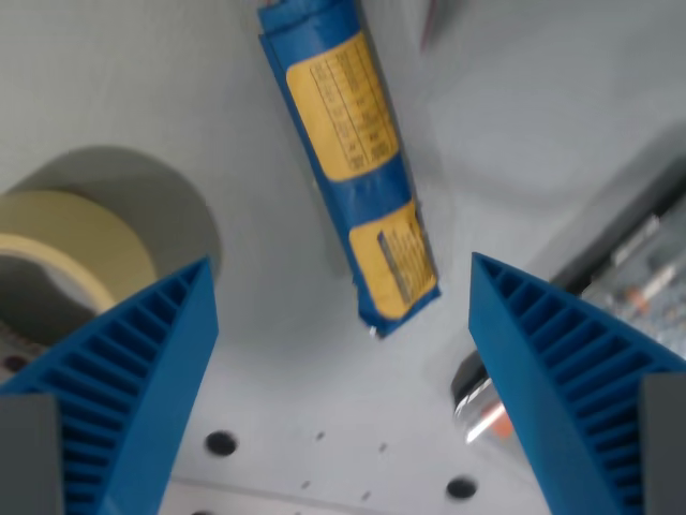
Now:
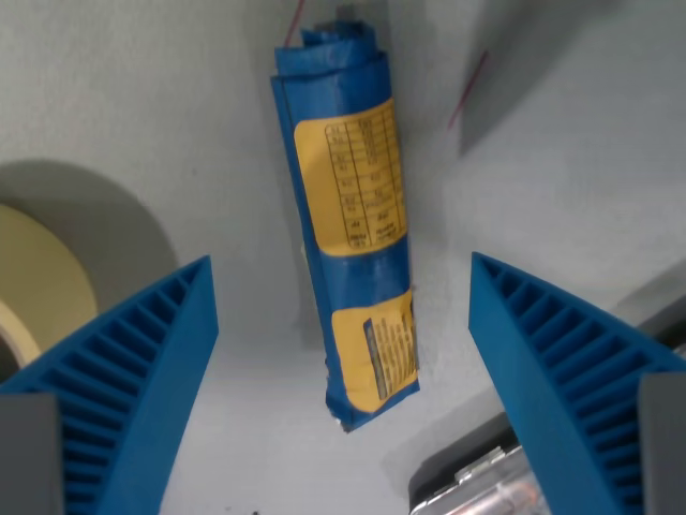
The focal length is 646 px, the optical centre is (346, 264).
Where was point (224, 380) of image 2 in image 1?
[271, 316]
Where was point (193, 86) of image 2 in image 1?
[198, 58]
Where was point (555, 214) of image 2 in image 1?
[532, 113]
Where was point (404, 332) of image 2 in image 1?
[414, 239]
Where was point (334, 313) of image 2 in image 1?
[351, 232]
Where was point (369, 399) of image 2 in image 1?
[394, 306]
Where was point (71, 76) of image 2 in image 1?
[97, 70]
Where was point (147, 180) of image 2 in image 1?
[175, 148]
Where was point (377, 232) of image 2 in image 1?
[372, 151]
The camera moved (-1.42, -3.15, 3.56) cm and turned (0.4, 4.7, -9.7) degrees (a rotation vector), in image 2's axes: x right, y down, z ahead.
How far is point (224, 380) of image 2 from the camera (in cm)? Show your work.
In image 1: (271, 316)
Lens distortion: small
With the camera's turn undone = (271, 316) rotated by (-0.4, -4.7, 9.7) degrees = (209, 303)
Parallax in y = 303 - 380 = -77 px
Pixels from centre = 303 - 264 = 39 px
Depth = (focal length * move down - pixels from centre * move ahead) / parallax = (646 * (-3.15) - 39 * 3.56) / (-77) = (-2034.9 - 138.84) / (-77) = -2173.74 / (-77) = 28.2 cm
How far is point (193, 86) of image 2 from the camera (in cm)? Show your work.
In image 1: (198, 58)
Lens distortion: small
With the camera's turn undone = (198, 58) rotated by (-0.4, -4.7, 9.7) degrees = (179, 32)
Parallax in y = 32 - 86 = -54 px
Pixels from centre = 32 - 264 = -232 px
Depth = (focal length * move down - pixels from centre * move ahead) / parallax = (646 * (-3.15) - (-232) * 3.56) / (-54) = (-2034.9 - (-825.92)) / (-54) = -1208.98 / (-54) = 22.4 cm
